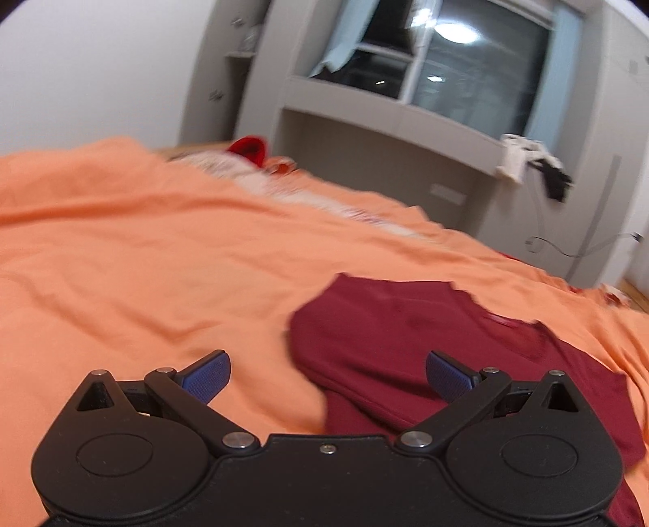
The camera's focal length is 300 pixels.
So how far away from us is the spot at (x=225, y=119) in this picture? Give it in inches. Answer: Its depth is about 75.9 in.
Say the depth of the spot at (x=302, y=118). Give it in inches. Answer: 76.9 in.
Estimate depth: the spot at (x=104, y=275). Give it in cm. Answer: Looks like 24.7 cm.
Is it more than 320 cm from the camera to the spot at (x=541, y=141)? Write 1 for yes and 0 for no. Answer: 0
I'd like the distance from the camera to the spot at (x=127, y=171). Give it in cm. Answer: About 41.9 cm from the camera.
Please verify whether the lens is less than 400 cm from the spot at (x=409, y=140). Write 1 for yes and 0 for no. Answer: 1
